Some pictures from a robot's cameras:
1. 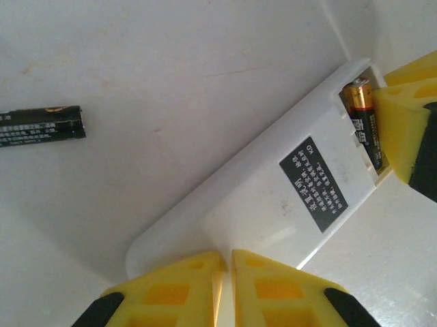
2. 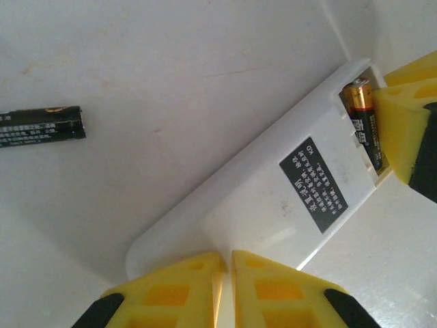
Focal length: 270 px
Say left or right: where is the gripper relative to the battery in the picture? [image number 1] Right
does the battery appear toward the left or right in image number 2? Left
